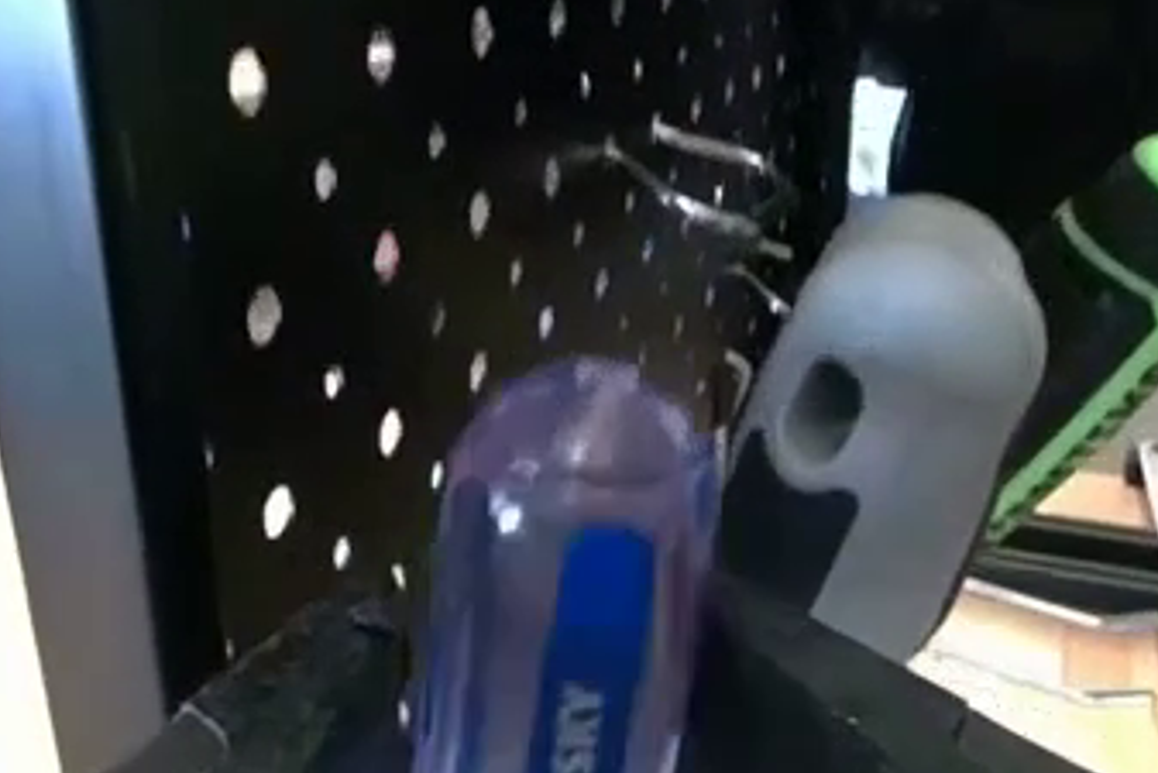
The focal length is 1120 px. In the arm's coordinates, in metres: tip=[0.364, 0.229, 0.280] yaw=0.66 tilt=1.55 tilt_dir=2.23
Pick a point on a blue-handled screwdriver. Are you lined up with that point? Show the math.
Blue-handled screwdriver: at (558, 712)
Where the gripper would land, going straight down: (556, 622)
Offset right in the image ~ -0.001 m
Offset up in the image ~ -0.012 m
Image right, in the arm's axes = (cos(yaw), sin(yaw)) = (cos(0.66), sin(0.66)) = (0.790, 0.613)
Image up, in the arm's axes = (-sin(yaw), cos(yaw)) = (-0.613, 0.790)
Move = offset right * image right + offset up * image up = -0.001 * (0.790, 0.613) + (-0.012) * (-0.613, 0.790) = (0.007, -0.010) m
Target = tip + move = (0.364, 0.229) + (0.007, -0.010) = (0.371, 0.219) m
Length of the move = sqrt(0.007**2 + (-0.010)**2) = 0.012 m
Lined up (within 0.02 m)? 0.012 < 0.02, so yes
